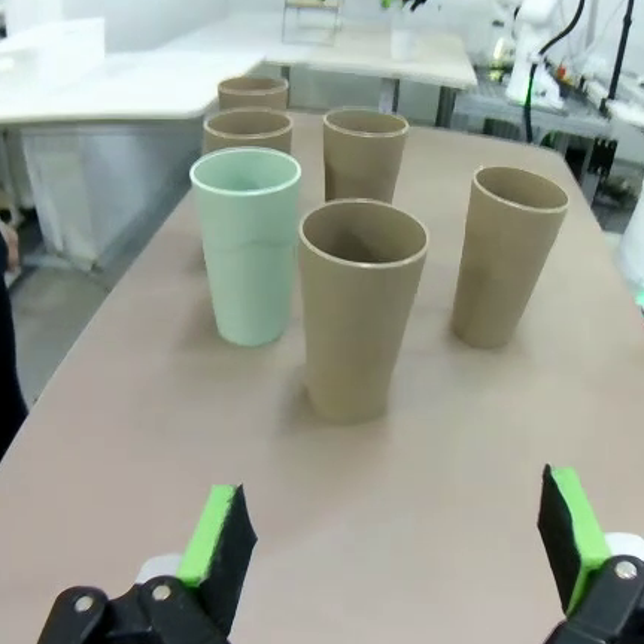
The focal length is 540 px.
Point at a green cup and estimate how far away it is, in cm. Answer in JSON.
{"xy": [249, 245], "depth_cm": 41.6}
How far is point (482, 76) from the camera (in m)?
2.19
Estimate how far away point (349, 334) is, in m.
0.36
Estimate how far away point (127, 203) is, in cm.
231.7
